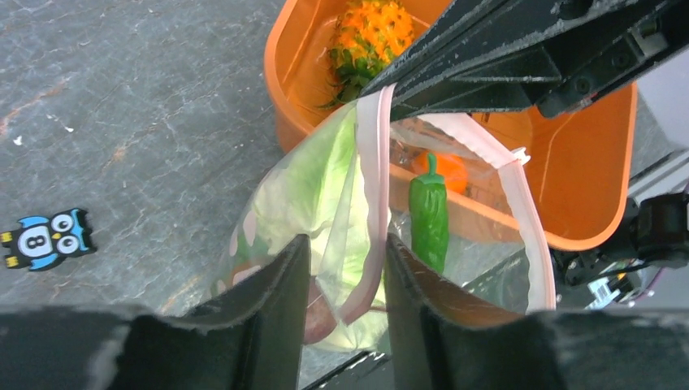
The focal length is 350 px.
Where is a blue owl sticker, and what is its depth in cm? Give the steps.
Location: (51, 239)
Endpoints: (41, 216), (53, 267)
Apparent span = √((53 − 41)² + (267 − 216)²) = 52 px
Physical span ≈ 5.2 cm
Depth = focal length × physical span ÷ apparent span = 350 × 5.2 ÷ 52 = 35.0 cm
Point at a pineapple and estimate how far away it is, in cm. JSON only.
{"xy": [374, 28], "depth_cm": 38.4}
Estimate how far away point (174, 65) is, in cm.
43.1
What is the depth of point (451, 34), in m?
0.123
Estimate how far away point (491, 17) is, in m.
0.116
